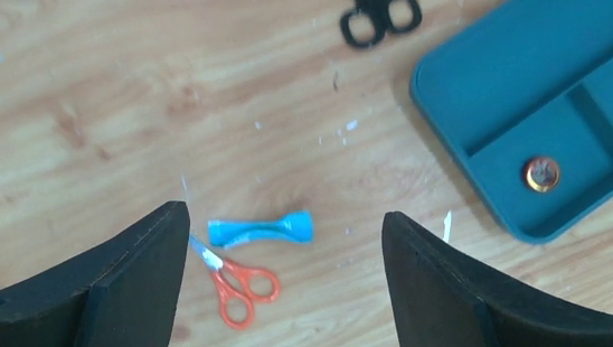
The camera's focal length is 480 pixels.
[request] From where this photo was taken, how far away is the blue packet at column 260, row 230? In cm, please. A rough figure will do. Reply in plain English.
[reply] Looking through the camera, the blue packet at column 260, row 230 is about 35 centimetres away.
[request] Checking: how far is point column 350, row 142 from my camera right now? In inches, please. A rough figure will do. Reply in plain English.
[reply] Measured from the camera, point column 350, row 142 is 14 inches away.
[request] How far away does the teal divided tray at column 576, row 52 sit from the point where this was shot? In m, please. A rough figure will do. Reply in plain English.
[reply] The distance between the lens and the teal divided tray at column 576, row 52 is 0.38 metres.
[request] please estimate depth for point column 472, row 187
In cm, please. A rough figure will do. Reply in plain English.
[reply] The z-distance from the camera to point column 472, row 187 is 36 centimetres.
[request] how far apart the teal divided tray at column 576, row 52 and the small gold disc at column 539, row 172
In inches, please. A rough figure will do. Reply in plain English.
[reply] As the crow flies, the teal divided tray at column 576, row 52 to the small gold disc at column 539, row 172 is 4 inches.
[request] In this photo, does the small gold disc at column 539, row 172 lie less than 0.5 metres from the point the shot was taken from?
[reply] Yes
